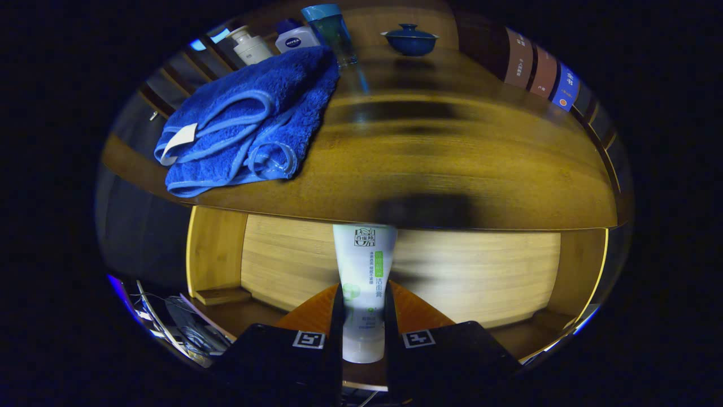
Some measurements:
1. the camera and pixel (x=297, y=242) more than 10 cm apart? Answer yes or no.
yes
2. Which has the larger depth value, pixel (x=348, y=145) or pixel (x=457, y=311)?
pixel (x=457, y=311)
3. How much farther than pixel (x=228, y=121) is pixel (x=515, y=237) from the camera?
7.7 cm
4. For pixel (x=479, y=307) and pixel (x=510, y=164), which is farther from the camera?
pixel (x=479, y=307)
